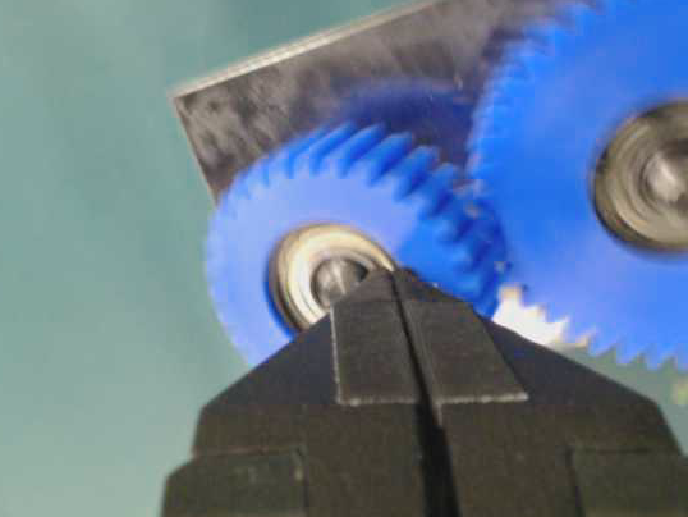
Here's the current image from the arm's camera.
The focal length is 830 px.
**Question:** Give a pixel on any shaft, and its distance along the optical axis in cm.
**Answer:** (339, 278), 18.1 cm

